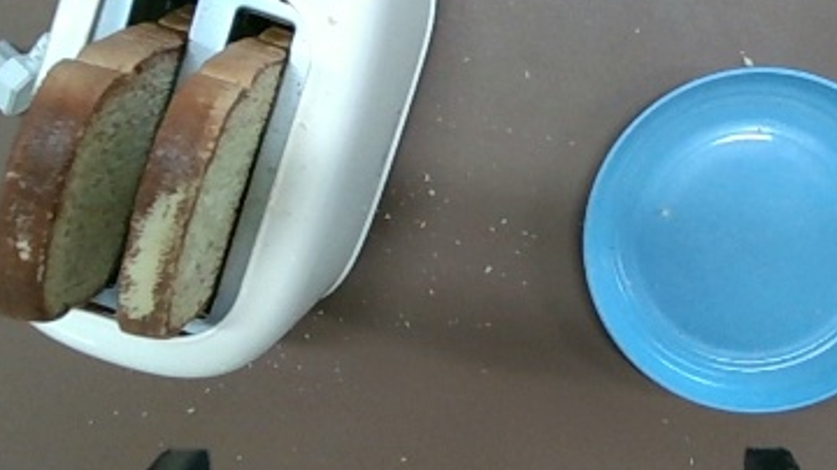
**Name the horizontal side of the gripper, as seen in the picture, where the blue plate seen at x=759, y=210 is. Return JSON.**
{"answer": "right"}

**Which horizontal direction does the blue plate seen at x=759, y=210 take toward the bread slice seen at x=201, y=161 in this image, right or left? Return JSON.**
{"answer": "left"}

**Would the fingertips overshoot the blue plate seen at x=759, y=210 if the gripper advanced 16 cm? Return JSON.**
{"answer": false}

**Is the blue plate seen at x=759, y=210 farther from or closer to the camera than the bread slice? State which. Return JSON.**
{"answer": "farther"}

